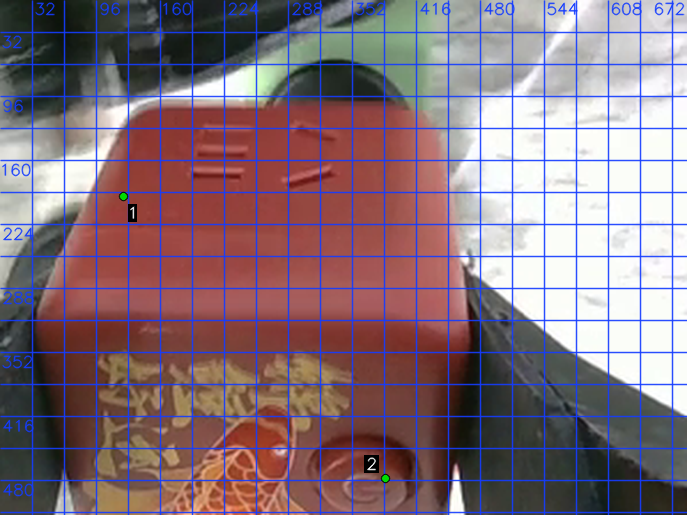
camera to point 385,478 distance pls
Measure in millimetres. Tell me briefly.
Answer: About 120 mm from the camera.
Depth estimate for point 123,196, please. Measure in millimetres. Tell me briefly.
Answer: Its depth is about 128 mm.
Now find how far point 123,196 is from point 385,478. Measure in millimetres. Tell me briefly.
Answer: I'd say 53 mm.
